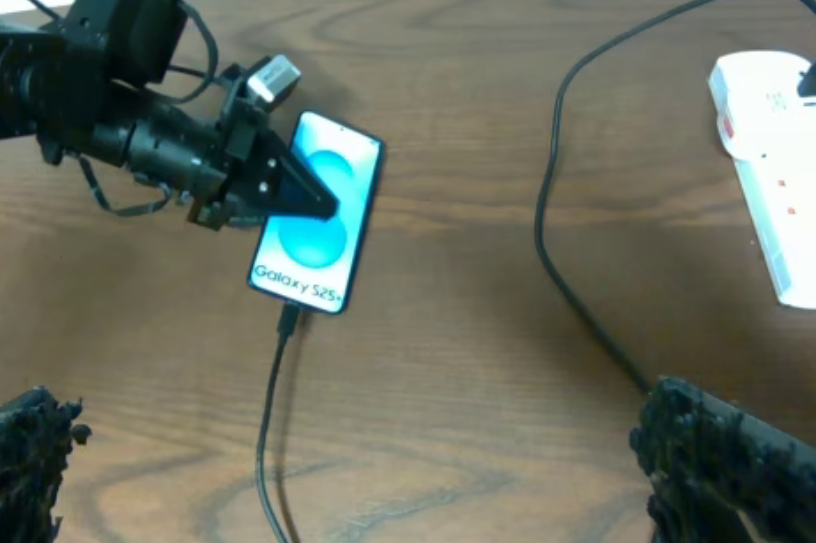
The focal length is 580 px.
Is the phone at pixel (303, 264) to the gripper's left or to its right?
Left
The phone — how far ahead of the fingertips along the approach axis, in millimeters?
Roughly 305mm
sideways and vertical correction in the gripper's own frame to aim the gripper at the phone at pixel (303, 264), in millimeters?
Left 29mm, then down 125mm
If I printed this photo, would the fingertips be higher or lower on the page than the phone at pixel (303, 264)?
Lower
